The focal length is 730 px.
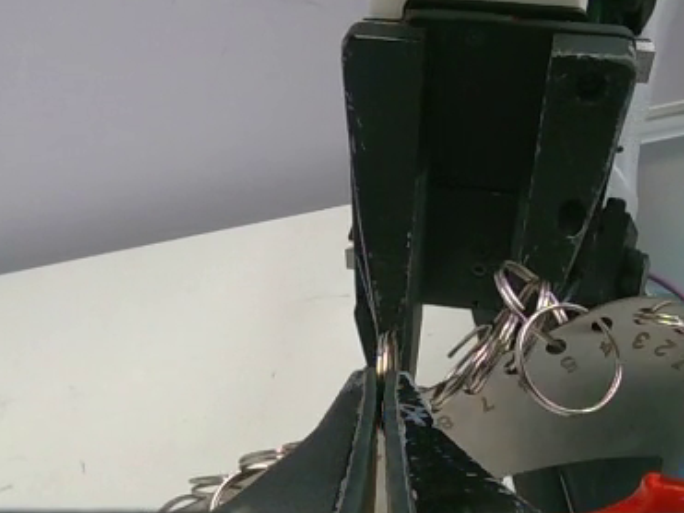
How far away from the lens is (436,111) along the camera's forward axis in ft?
0.65

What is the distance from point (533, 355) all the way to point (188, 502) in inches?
17.18

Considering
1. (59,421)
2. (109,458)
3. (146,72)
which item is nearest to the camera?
(109,458)

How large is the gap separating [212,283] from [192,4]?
0.27m

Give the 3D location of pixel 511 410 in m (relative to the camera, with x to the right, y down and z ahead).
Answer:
(0.041, 0.038, 0.172)

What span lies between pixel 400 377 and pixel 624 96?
93 mm

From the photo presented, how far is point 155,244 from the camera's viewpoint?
2.667 feet

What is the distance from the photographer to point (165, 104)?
0.77 meters

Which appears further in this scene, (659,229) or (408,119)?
(659,229)

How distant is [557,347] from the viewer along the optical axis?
176mm

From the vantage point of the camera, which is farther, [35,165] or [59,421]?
[35,165]

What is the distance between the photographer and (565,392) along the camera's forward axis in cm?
17.6

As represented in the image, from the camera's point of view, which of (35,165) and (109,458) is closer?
(109,458)

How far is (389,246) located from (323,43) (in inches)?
22.62

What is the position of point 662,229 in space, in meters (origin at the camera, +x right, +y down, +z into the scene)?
(0.300, -0.025, 0.660)

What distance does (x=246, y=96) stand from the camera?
0.77 meters

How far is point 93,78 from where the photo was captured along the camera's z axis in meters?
0.75

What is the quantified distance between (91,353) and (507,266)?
58.9 cm

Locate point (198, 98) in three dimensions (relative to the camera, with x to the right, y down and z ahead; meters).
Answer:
(-0.147, -0.161, 0.767)

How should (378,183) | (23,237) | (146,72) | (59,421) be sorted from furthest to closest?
(23,237), (146,72), (59,421), (378,183)

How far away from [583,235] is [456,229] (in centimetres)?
3.7

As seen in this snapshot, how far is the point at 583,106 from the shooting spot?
179 mm

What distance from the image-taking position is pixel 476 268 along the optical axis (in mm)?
214
